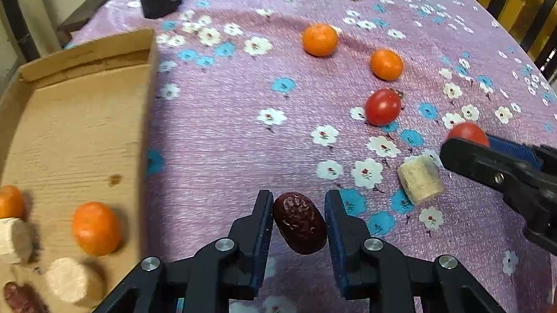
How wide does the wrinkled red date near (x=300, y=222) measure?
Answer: around 0.021 m
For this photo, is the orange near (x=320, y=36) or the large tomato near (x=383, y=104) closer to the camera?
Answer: the large tomato
